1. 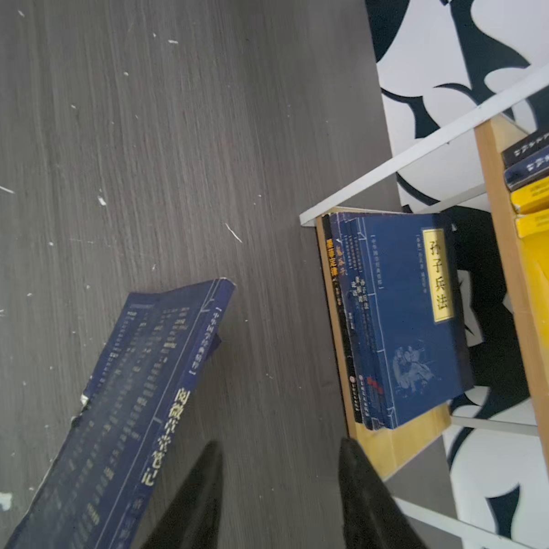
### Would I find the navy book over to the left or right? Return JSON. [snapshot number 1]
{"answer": "left"}

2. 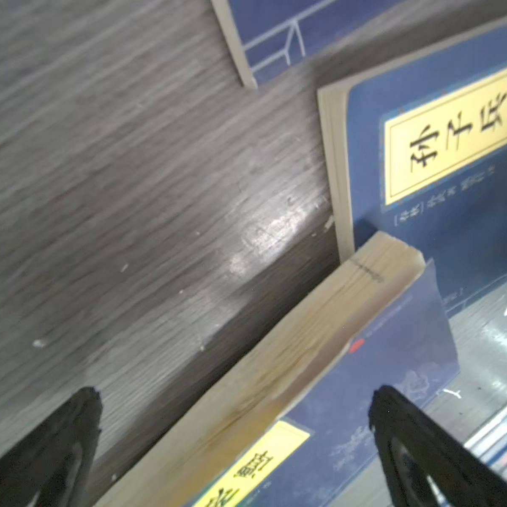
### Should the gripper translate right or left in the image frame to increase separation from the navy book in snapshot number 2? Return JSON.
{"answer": "left"}

